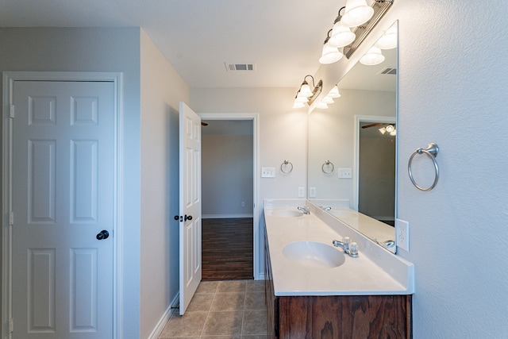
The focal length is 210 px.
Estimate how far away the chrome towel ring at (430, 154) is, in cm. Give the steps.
Edge pixels: (428, 144), (429, 191)
Actual size ≈ 17.1 cm
Size in the image = √((429 − 428)² + (191 − 144)²) = 47 px
Depth = focal length × actual size ÷ size in the image = 210 × 17.1 ÷ 47 = 76.4 cm
